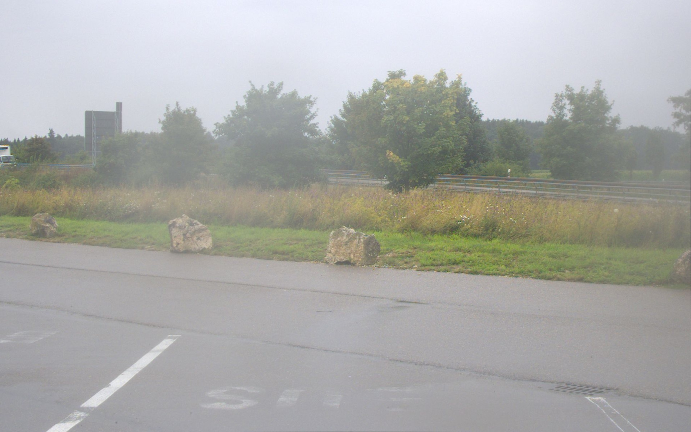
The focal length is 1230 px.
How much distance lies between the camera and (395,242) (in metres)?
22.3

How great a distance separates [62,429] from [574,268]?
1143 cm

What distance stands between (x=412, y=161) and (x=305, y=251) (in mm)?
33468

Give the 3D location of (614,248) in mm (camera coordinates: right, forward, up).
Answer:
(4368, 19876, -585)

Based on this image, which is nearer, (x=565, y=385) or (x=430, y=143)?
(x=565, y=385)

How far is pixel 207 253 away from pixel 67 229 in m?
5.86

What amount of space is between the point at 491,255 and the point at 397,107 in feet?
128

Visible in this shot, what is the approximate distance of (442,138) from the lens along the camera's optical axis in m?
54.8

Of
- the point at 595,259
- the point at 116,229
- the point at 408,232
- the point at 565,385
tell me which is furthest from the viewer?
the point at 116,229

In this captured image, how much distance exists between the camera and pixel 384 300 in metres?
15.3

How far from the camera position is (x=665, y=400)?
353 inches

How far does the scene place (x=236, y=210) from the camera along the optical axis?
28588 mm

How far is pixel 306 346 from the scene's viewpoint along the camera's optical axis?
1187cm

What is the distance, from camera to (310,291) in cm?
1668

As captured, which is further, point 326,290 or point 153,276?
point 153,276

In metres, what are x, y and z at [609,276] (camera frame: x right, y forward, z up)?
(3.72, 17.22, -0.90)

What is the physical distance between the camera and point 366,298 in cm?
1575

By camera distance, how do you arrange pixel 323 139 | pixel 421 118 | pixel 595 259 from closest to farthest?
pixel 595 259
pixel 421 118
pixel 323 139

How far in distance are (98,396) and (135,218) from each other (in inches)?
828

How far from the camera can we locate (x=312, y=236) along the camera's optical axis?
23.7 meters

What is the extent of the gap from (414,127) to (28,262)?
3447 centimetres

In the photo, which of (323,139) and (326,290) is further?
(323,139)

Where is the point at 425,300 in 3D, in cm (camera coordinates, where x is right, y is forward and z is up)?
(102, 1525, -109)
